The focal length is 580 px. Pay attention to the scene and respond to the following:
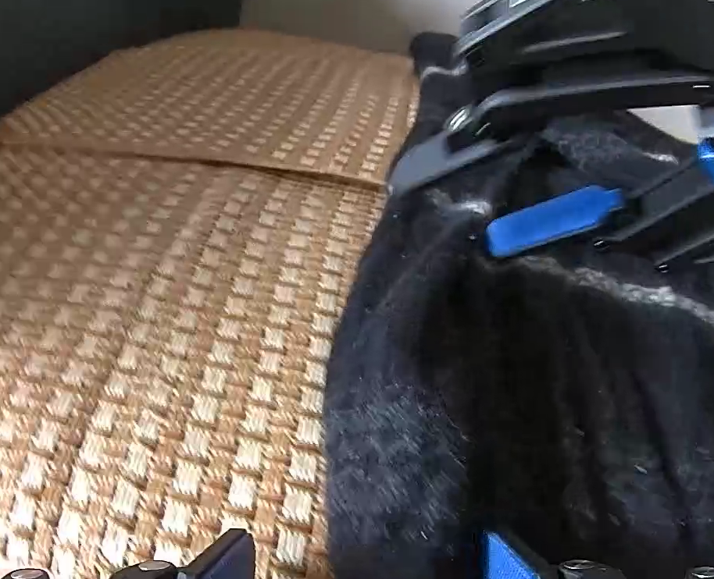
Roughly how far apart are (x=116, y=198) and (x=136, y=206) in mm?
15

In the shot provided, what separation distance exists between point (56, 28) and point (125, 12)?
0.122 meters

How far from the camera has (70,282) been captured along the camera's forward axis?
0.224m

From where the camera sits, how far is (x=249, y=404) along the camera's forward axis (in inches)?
7.47

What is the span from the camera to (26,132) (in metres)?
0.318

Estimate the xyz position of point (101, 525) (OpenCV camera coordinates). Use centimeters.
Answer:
(-7.5, 6.6, 14.7)

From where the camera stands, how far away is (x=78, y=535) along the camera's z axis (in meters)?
0.143

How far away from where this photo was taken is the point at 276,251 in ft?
0.846

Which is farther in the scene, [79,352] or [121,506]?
[79,352]

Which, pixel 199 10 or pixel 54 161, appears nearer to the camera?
pixel 54 161

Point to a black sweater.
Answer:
(621,401)

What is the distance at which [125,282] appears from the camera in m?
0.229

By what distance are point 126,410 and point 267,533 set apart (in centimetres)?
6.5

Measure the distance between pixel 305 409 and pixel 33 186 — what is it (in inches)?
7.94

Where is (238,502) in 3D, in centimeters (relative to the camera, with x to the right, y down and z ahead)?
(-3.5, 6.2, 16.0)

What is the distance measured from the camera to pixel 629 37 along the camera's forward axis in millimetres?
96

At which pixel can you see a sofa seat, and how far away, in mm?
(98, 307), 215 mm

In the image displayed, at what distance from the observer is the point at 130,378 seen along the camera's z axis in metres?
0.191

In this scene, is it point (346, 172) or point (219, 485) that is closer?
point (219, 485)
